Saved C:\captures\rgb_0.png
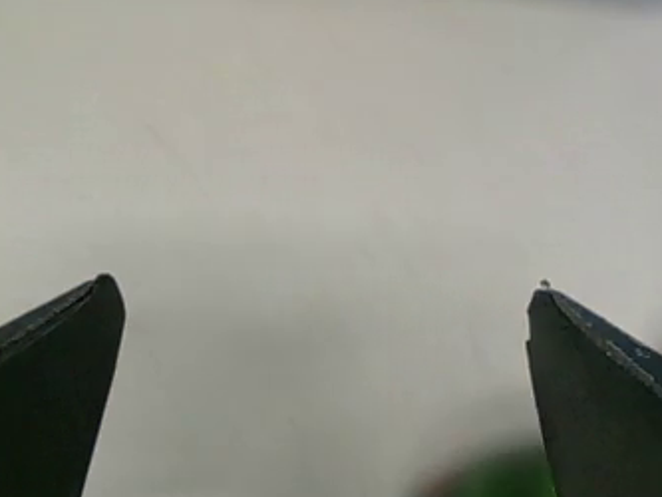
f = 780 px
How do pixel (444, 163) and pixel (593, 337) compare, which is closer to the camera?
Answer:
pixel (593, 337)
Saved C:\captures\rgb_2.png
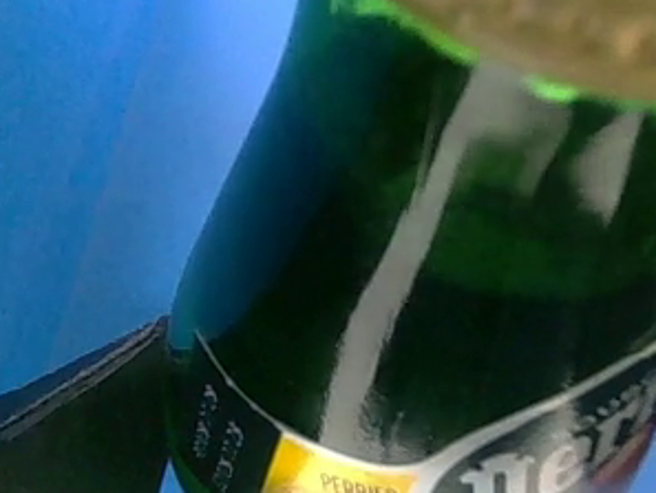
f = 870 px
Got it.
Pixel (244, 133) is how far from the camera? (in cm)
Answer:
22.2 centimetres
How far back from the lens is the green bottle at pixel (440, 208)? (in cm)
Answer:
8.3 centimetres
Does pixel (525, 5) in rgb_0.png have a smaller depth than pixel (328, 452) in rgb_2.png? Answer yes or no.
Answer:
no
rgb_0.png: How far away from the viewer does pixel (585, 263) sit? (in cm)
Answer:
39.1 centimetres
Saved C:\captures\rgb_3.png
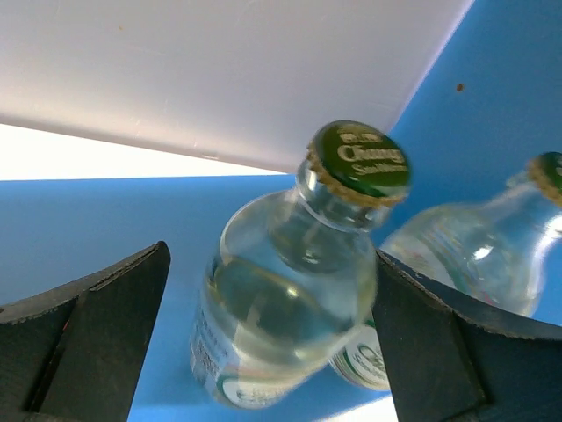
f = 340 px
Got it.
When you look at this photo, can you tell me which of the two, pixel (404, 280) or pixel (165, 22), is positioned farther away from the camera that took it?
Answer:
pixel (165, 22)
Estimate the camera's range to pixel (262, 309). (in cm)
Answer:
11.0 centimetres
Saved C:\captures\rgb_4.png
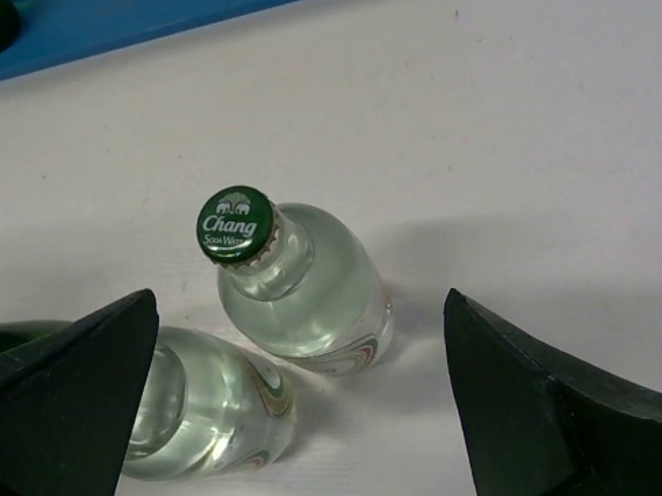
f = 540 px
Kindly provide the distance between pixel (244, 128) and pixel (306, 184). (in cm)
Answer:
7.1 centimetres
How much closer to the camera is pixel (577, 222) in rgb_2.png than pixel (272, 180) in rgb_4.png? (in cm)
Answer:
28.8 centimetres
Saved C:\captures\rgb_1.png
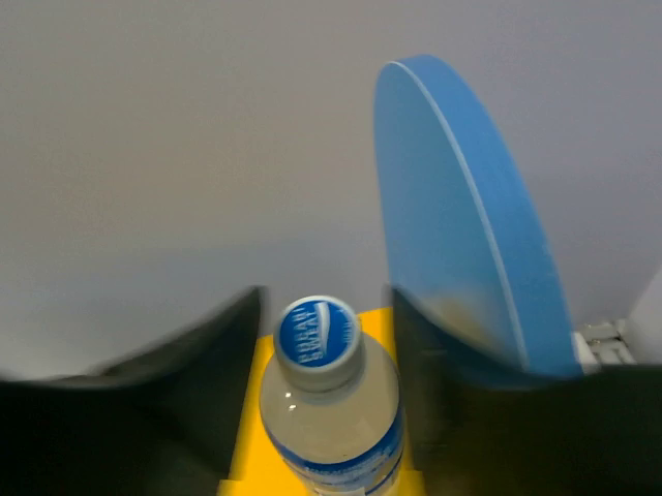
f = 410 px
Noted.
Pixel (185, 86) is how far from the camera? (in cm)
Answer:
28.6 centimetres
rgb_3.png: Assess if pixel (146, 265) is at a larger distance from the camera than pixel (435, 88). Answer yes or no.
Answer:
no
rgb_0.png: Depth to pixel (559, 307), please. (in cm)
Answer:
13.2 centimetres
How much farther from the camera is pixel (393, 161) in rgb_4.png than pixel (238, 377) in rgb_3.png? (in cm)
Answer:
21.6 centimetres
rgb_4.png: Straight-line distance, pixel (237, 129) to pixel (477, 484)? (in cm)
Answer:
32.3 centimetres
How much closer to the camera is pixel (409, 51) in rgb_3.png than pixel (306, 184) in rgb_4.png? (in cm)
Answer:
8.9 centimetres
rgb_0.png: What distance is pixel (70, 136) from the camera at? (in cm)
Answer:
30.7 centimetres
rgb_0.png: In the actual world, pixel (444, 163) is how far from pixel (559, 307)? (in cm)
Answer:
25.0 centimetres
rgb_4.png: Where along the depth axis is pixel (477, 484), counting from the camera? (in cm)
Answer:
11.9 centimetres
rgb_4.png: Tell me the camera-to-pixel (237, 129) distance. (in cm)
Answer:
39.2 centimetres
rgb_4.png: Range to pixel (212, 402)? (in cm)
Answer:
20.9 centimetres
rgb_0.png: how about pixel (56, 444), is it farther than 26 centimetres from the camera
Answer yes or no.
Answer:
no
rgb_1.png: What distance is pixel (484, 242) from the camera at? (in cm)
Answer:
9.4 centimetres
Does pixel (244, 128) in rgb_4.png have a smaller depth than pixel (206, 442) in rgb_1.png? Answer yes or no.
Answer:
no
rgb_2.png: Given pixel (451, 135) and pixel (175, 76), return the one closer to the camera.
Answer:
pixel (451, 135)
